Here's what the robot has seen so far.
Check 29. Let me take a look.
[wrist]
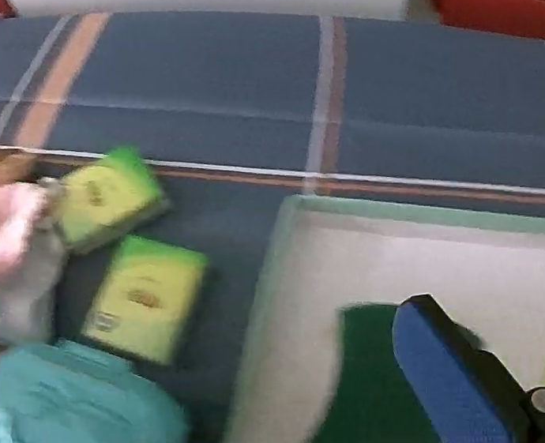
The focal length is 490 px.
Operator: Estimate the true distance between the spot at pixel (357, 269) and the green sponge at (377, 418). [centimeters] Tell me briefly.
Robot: About 8.9 cm.
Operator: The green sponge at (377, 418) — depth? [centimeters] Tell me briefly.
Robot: The camera is 20.4 cm from the green sponge at (377, 418).
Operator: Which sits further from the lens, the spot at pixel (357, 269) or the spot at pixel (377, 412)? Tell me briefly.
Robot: The spot at pixel (357, 269) is farther.
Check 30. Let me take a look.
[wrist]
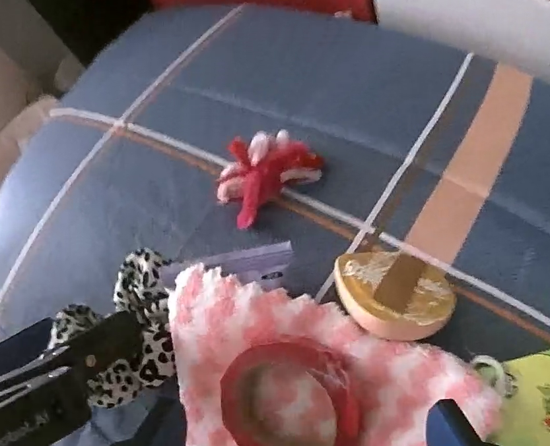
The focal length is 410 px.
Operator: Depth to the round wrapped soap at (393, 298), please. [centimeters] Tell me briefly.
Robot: Roughly 15.1 cm from the viewpoint.
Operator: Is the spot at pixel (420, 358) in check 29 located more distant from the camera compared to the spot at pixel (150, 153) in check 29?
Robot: No
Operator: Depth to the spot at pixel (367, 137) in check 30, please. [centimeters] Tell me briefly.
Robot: It's roughly 22.6 cm from the lens.
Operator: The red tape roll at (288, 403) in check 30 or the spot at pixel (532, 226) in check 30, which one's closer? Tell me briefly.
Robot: It's the red tape roll at (288, 403) in check 30.
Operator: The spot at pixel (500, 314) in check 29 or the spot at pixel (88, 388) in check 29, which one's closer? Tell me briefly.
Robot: The spot at pixel (88, 388) in check 29 is in front.
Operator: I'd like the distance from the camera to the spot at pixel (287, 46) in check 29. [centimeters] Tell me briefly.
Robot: It's roughly 35.6 cm from the lens.
